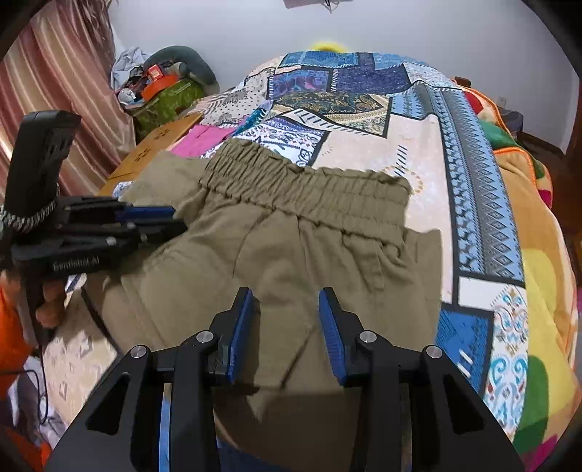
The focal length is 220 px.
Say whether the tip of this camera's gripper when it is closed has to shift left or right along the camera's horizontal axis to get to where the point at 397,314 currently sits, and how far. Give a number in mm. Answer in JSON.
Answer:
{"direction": "right", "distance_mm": 62}

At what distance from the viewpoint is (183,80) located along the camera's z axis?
1.201 metres

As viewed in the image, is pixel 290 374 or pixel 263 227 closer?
pixel 290 374

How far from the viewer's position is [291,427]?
0.083 meters

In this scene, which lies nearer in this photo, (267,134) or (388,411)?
(388,411)

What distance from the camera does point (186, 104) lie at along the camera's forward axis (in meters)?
1.280

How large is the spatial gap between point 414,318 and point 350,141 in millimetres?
236

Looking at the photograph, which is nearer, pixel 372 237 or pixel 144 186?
pixel 372 237

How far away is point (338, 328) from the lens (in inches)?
3.17

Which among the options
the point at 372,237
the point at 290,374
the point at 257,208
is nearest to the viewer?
the point at 290,374

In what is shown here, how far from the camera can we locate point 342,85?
18.40 inches

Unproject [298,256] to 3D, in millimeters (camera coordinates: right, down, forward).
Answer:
(9, 9, 131)

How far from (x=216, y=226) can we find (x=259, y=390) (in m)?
0.108

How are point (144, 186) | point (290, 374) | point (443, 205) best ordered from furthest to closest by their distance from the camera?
point (144, 186) → point (443, 205) → point (290, 374)

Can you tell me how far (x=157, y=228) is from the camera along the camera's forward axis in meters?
0.154

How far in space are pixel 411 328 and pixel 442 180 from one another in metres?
0.203

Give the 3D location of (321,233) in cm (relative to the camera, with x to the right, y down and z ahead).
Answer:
(2.2, -0.4, 13.5)

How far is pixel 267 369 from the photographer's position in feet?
0.324

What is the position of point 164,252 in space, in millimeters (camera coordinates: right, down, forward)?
(-89, 9, 151)

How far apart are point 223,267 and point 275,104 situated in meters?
0.370

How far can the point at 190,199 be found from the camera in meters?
0.177

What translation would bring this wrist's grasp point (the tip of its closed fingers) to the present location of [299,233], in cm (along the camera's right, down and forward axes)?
(0.8, -4.1, 0.9)

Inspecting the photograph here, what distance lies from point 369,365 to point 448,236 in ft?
0.566

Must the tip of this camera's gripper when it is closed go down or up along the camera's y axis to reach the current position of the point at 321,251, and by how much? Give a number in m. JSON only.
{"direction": "up", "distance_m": 0.030}

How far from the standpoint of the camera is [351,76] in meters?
0.472

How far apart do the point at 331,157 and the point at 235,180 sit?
0.128m

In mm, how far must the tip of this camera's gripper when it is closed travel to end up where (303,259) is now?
27
